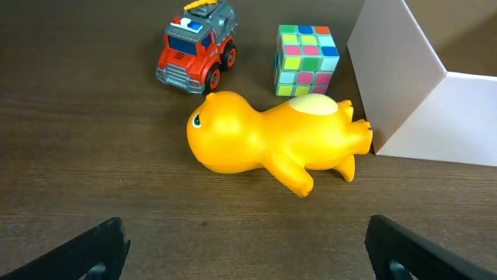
Starting from the current fingertip position, how should the arm move in the gripper frame to reach the cube seen at (306, 55)? Measure in cm. Roughly is fine. Reply in plain English. -> The fingertips will meet the cube seen at (306, 55) after a gripper-frame move of 6 centimetres to the right, 4 centimetres up and 19 centimetres forward.
lateral/vertical alignment correction for the box seen at (425, 58)
Measure in cm. Roughly is fine. Reply in plain English. -> To point right at the box seen at (425, 58), I need to shift 13 centimetres to the right and 4 centimetres up.
How close are the fingertips to the truck seen at (199, 51), distance-wise? Measure in cm. Roughly is fine. Reply in plain English. -> The Euclidean distance from the gripper fingertips to the truck seen at (199, 51) is 20 centimetres.
what is distance of the box seen at (425, 58) to the camera
Measure in cm. Roughly is fine. Reply in plain English. -> From the lens, the box seen at (425, 58) is about 19 centimetres away.
